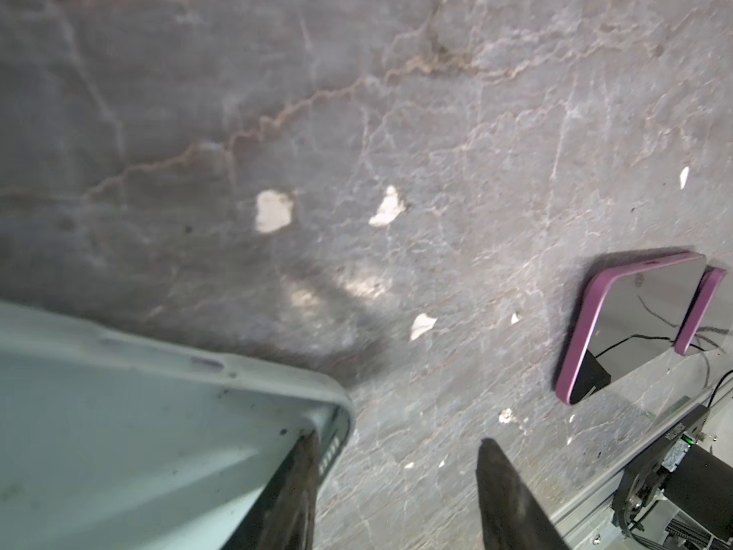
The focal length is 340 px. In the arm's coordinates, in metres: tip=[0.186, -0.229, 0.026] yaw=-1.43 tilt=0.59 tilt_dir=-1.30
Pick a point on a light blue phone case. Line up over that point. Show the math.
Light blue phone case: pixel (85, 432)
Spot straight below the gripper: (362, 406)
Gap right in the picture ≈ -0.061 m
Gap up in the picture ≈ 0.028 m (measured parallel to the ground, though from here the point appears below the landing spot)
Picture right, in the arm's axes = (cos(yaw), sin(yaw)) = (cos(-1.43), sin(-1.43)) = (0.140, -0.990)
Picture up, in the arm's axes = (-sin(yaw), cos(yaw)) = (0.990, 0.140)
Move = gap right × picture right + gap up × picture up = -0.061 × (0.140, -0.990) + 0.028 × (0.990, 0.140) = (0.019, 0.064) m
Target = tip + move = (0.186, -0.229) + (0.019, 0.064) = (0.205, -0.165) m
Distance to move = √(0.019² + 0.064²) = 0.067 m
Lined up before moving (within 0.02 m)? 0.067 ≥ 0.02, so no
